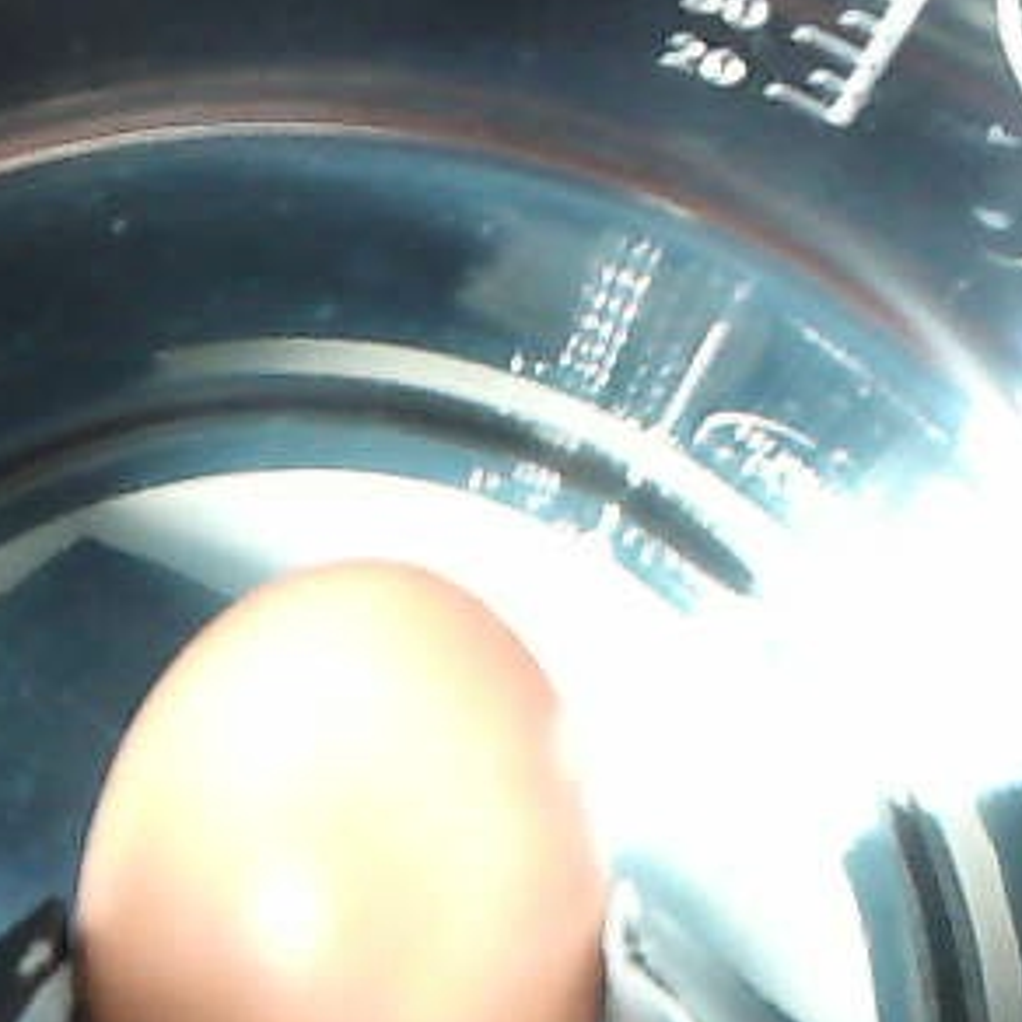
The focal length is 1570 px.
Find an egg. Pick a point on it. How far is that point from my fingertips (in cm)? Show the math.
Where the fingertips would meet: pixel (341, 939), depth ≈ 13.4 cm
Egg: pixel (341, 894), depth ≈ 10.7 cm
Ahead = object depth - fingertip depth = 10.7 - 13.4 = -2.7 cm
Right of the fingertips ≈ 0.0 cm
Down from the fingertips ≈ -0.8 cm
Total distance = √(ahead² + right² + down²) = √((-2.7)² + 0.0² + (-0.8)²) = 2.8 cm
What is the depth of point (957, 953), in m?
0.17
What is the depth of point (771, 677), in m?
0.18
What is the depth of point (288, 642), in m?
0.12
